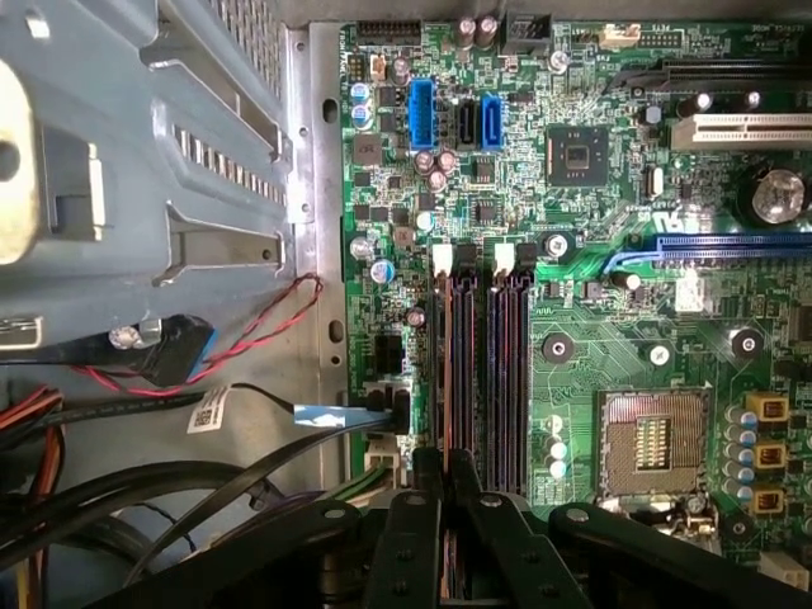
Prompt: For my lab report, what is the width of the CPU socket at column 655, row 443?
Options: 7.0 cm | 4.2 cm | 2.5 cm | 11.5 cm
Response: 4.2 cm

